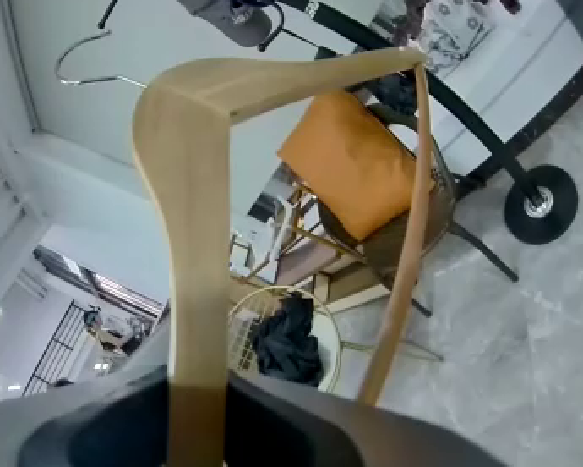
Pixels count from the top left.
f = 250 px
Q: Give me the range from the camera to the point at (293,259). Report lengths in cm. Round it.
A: 158
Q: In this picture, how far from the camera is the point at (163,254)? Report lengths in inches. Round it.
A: 82
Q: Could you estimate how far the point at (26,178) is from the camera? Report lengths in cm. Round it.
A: 143
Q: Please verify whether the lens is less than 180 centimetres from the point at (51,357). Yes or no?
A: no
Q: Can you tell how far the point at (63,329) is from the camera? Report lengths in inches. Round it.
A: 167
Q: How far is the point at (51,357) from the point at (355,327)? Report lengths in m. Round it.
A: 6.74
